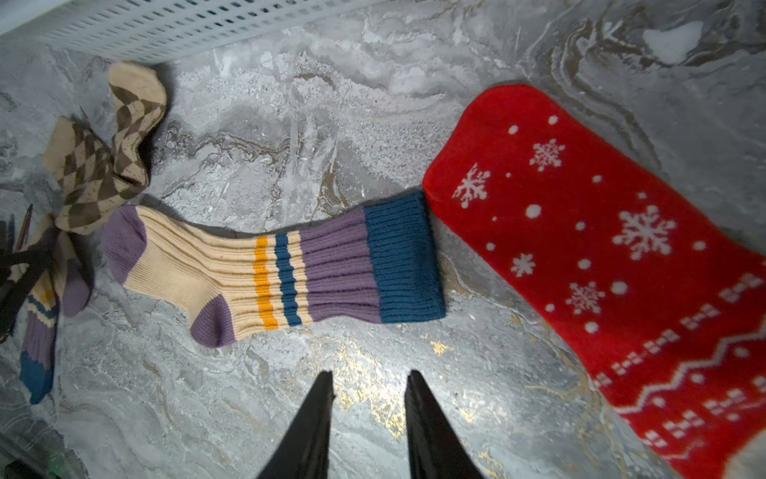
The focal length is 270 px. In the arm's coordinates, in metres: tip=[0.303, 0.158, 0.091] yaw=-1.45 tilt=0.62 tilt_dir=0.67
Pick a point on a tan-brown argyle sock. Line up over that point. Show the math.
Tan-brown argyle sock: at (102, 177)
Going straight down, the gripper lands at: (419, 327)
Error right in the picture ≈ -0.316 m
Error up in the picture ≈ 0.113 m
Picture right, in the arm's axes = (cos(yaw), sin(yaw)) = (cos(-1.45), sin(-1.45)) = (0.121, -0.993)
Picture up, in the arm's axes = (-sin(yaw), cos(yaw)) = (0.993, 0.121)
Move = error right × picture right + error up × picture up = -0.316 × (0.121, -0.993) + 0.113 × (0.993, 0.121) = (0.074, 0.327) m
Target = tip + move = (0.303, 0.158) + (0.074, 0.327) = (0.377, 0.485) m
Length of the move = √(0.074² + 0.327²) = 0.335 m
Lined up before moving (within 0.02 m)? 0.335 ≥ 0.02, so no
